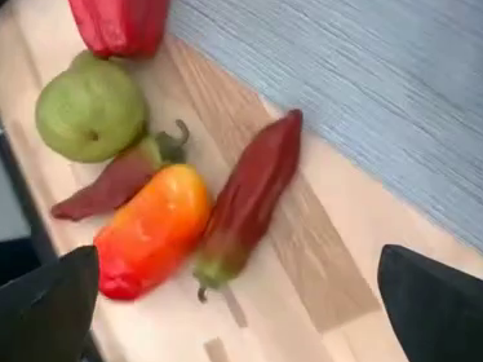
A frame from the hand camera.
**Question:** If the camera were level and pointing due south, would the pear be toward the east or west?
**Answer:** East

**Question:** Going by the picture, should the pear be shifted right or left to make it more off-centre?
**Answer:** Left

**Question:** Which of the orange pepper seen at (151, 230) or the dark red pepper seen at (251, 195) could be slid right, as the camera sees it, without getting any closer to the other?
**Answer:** The dark red pepper

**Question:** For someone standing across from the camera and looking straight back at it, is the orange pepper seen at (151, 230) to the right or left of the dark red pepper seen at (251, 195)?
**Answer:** Right

